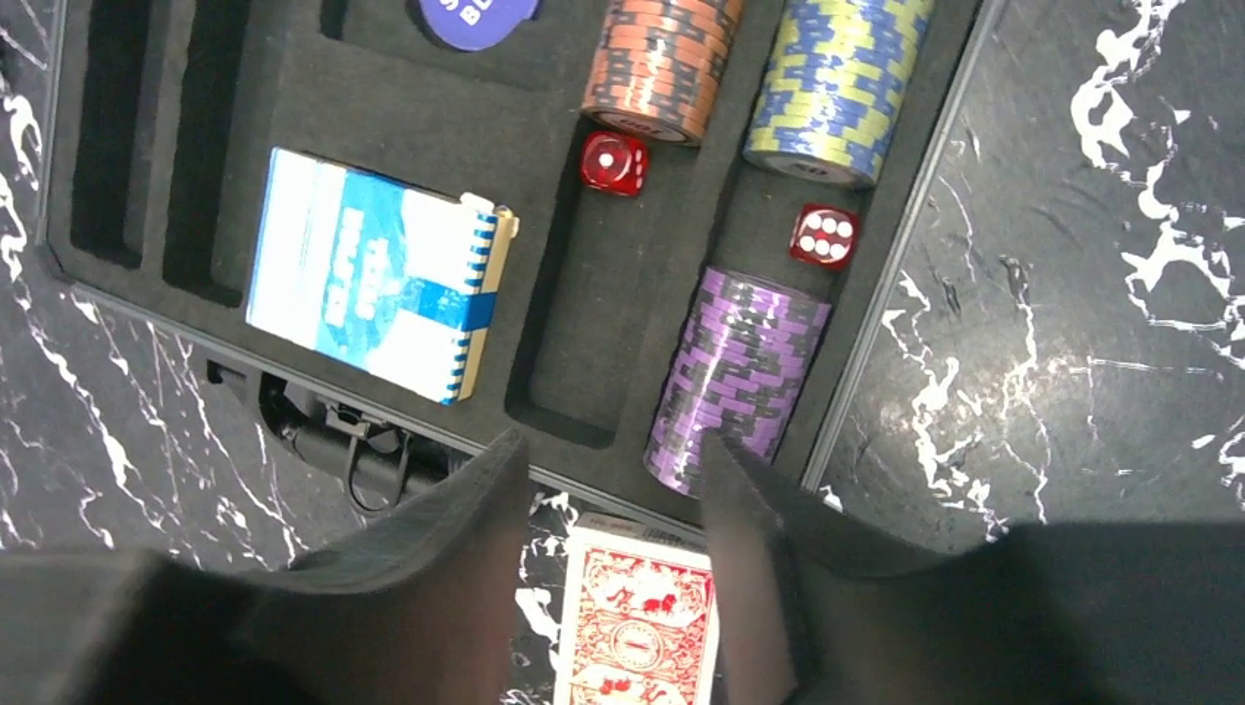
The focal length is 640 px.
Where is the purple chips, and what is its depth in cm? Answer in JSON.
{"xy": [742, 375], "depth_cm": 18.3}
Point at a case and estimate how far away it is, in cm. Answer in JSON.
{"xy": [411, 88], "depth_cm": 21.4}
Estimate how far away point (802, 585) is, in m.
0.068
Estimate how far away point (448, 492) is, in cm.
10.3
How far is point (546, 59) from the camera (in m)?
0.213
